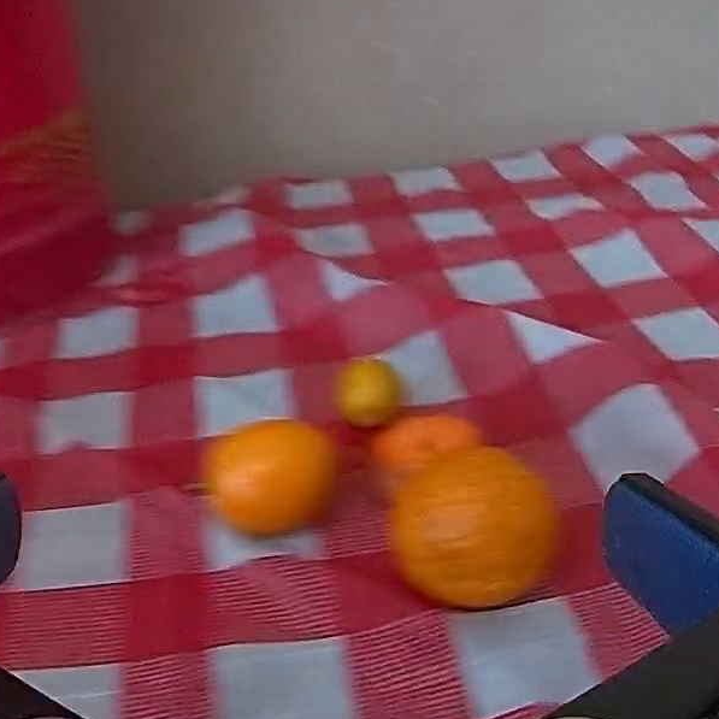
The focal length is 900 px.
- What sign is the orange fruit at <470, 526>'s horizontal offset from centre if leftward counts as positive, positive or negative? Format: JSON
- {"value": "negative"}
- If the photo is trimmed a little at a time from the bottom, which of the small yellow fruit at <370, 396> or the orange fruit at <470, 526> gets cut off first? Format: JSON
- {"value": "the orange fruit"}
